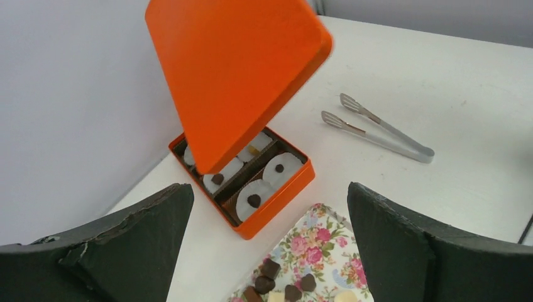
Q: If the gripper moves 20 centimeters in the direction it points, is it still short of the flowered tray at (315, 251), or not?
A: No
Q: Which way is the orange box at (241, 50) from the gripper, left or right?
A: Confirmed: left.
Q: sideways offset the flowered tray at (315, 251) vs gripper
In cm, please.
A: Looks like 8 centimeters to the right.
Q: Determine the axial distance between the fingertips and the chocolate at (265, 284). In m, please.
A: The chocolate at (265, 284): 0.04 meters.
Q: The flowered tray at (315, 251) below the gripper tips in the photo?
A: Yes.
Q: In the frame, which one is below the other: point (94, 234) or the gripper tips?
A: Point (94, 234) appears below the gripper tips in the frame.
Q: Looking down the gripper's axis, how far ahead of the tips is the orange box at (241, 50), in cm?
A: Looks like 17 centimeters.
